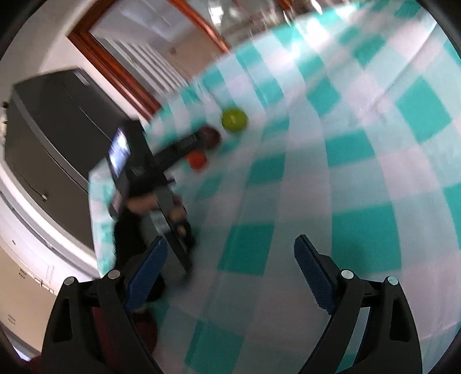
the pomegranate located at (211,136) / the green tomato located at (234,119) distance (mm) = 69
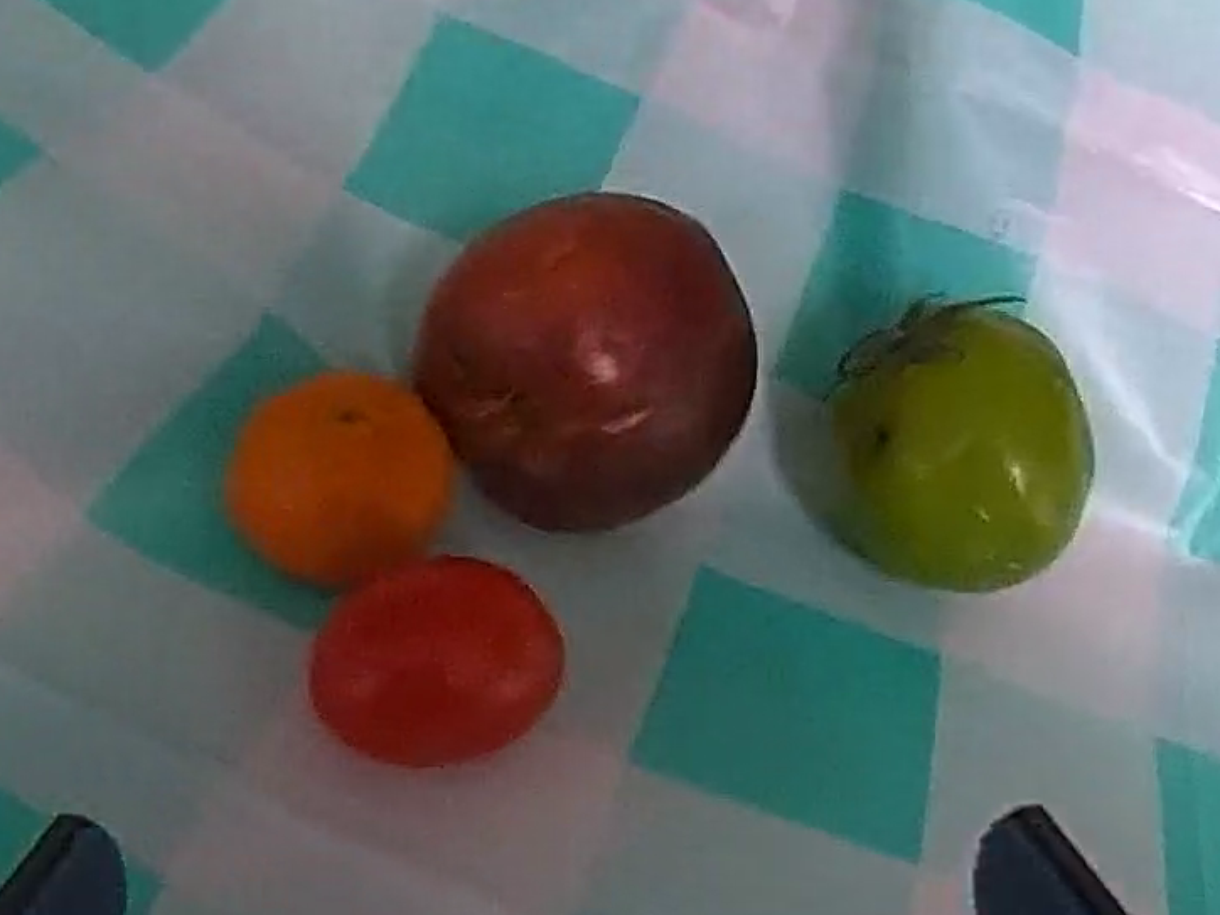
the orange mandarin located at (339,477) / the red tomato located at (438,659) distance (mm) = 44
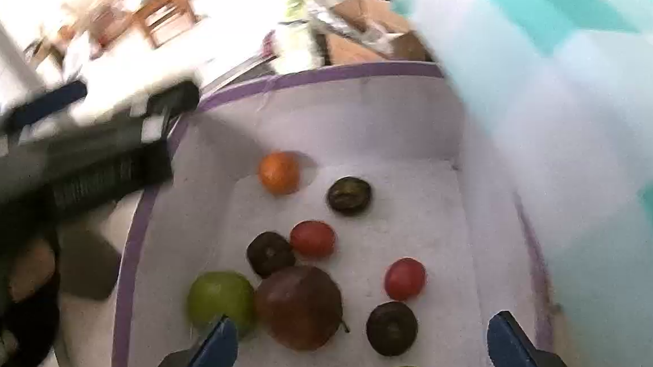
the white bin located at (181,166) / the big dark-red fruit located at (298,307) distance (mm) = 162
